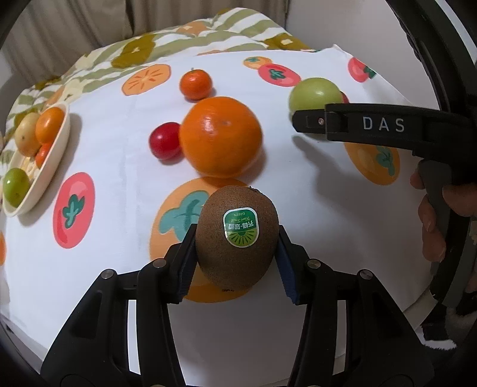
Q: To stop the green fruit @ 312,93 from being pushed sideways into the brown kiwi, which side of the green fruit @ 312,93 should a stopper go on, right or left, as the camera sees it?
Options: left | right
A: left
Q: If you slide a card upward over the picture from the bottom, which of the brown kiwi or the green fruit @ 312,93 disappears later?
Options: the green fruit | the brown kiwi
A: the green fruit
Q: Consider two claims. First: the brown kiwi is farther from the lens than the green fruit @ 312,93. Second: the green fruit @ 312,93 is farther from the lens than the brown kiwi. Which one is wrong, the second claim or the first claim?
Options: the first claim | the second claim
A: the first claim
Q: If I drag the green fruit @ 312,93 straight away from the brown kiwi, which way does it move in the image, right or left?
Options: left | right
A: right
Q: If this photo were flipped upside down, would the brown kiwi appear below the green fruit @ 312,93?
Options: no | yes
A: no
